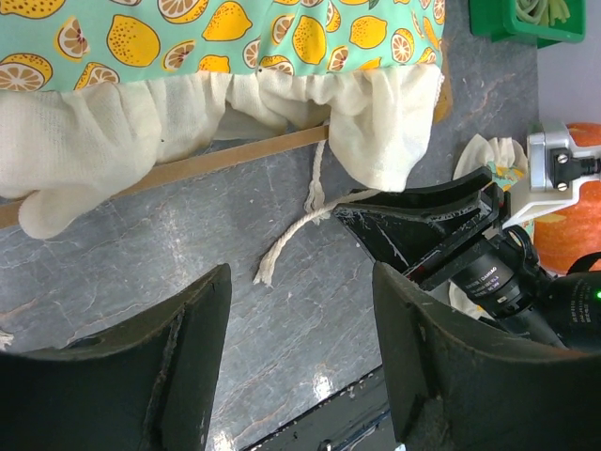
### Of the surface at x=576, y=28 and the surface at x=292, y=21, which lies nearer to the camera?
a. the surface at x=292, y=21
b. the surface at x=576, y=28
a

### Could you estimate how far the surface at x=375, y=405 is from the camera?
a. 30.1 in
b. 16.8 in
b

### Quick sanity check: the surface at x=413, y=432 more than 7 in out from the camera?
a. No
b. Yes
a

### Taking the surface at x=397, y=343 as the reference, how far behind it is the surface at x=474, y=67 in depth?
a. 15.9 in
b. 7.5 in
a

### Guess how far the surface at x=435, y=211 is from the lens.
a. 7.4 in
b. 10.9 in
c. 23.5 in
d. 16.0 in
b

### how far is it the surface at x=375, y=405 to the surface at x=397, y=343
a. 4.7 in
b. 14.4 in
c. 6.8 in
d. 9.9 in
b

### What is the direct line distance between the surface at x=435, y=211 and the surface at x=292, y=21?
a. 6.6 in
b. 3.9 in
a

